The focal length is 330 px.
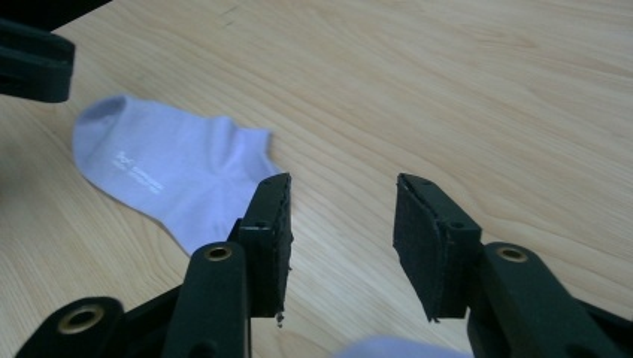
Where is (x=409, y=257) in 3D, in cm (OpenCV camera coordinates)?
(2.7, 2.2, 9.2)

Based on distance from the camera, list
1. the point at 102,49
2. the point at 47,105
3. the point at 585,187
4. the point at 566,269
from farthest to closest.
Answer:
the point at 102,49 > the point at 47,105 > the point at 585,187 > the point at 566,269

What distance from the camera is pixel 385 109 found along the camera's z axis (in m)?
0.227

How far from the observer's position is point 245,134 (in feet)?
0.715

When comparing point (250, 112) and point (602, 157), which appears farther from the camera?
point (250, 112)

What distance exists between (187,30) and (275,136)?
0.179 meters

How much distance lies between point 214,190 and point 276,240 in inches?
5.13

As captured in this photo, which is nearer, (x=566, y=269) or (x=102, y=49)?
(x=566, y=269)

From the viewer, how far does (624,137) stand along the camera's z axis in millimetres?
193

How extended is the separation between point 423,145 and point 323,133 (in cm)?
6.6

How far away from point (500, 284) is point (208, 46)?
1.004 feet

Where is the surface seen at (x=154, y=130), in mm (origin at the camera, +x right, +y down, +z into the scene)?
(-117, -36, 234)

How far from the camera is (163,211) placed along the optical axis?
19.2cm

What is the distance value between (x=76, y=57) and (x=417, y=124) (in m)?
0.325

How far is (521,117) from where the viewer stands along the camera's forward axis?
0.210m

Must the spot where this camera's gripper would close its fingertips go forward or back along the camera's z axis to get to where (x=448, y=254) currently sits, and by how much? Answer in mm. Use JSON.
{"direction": "back", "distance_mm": 40}

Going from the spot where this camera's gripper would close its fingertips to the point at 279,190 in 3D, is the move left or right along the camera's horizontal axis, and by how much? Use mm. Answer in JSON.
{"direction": "left", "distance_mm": 19}

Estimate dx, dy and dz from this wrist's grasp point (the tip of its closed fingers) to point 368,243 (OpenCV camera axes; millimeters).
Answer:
(19, 26, 61)

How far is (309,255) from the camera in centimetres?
17.3

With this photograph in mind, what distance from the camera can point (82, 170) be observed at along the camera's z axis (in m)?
0.220

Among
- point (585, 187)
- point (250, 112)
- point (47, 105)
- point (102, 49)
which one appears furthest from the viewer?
point (102, 49)

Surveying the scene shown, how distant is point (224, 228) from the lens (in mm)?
184

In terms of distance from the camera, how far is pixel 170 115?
9.55 inches

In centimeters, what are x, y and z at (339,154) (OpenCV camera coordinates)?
(1.6, -1.6, 20.9)

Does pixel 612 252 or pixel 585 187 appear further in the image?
pixel 585 187

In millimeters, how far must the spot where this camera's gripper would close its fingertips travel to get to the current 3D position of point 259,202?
36

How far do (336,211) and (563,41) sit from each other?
22.8 centimetres
